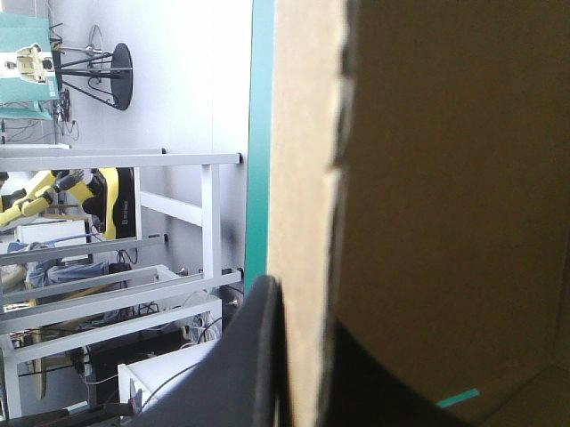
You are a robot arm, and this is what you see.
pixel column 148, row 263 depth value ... 308.7 centimetres
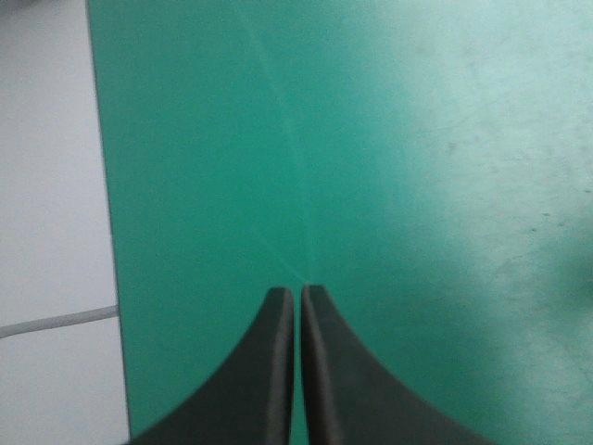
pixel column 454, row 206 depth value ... 34.5 centimetres
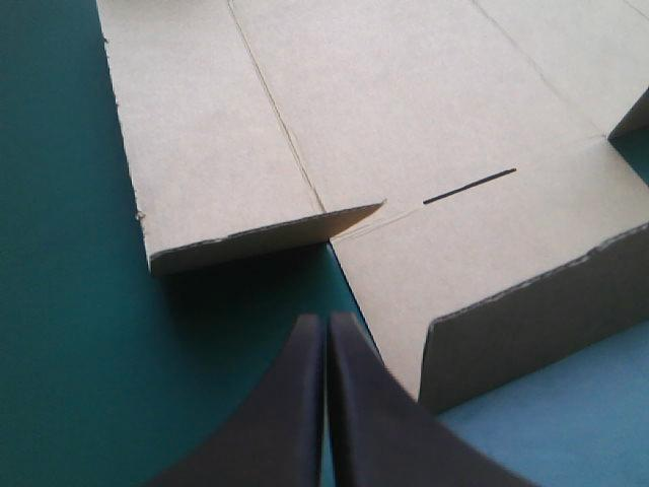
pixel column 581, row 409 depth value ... 24.3 centimetres
